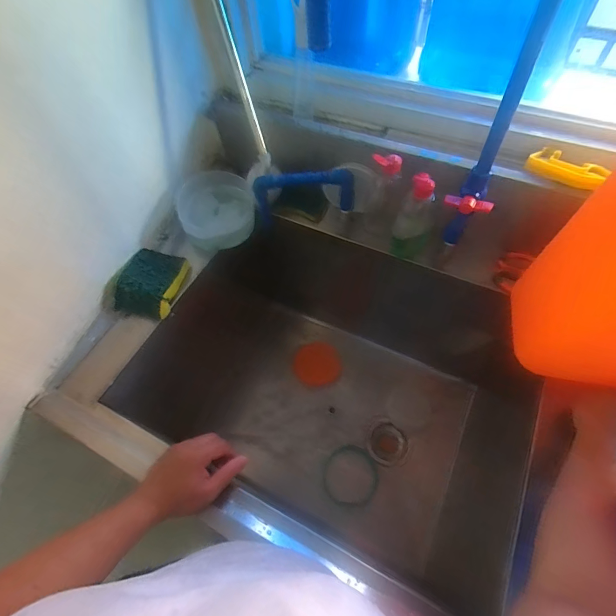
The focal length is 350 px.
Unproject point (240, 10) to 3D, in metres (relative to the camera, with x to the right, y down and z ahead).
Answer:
(-0.117, -0.514, 0.611)

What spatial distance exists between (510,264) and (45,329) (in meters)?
0.751

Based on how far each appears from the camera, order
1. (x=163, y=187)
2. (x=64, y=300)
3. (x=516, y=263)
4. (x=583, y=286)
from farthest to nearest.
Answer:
(x=163, y=187) > (x=516, y=263) > (x=64, y=300) > (x=583, y=286)

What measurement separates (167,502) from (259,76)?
2.509ft

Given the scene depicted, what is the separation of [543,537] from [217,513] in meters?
0.429

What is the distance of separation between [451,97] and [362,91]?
0.517 ft

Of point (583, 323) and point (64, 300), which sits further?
point (64, 300)

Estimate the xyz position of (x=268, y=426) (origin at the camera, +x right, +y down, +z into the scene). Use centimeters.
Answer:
(-10.2, 30.3, 90.3)

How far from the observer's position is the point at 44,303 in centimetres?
50.3

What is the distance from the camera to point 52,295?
0.510 m

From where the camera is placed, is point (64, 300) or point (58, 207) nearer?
point (58, 207)

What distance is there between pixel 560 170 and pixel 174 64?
2.100ft

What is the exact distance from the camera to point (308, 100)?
0.664m

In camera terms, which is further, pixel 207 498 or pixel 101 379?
pixel 101 379

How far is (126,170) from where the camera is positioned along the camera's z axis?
583 millimetres

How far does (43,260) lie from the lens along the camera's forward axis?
1.524ft

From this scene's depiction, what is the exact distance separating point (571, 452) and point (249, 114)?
2.311 feet

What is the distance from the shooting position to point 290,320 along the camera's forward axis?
1084 mm

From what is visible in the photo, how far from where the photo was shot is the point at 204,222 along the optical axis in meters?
0.682

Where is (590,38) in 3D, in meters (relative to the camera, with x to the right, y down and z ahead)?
(1.541, -1.470, 1.924)

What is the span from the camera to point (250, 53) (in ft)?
2.210

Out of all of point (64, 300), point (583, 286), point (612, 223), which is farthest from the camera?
point (64, 300)

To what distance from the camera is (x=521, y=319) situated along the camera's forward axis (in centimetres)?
51.8
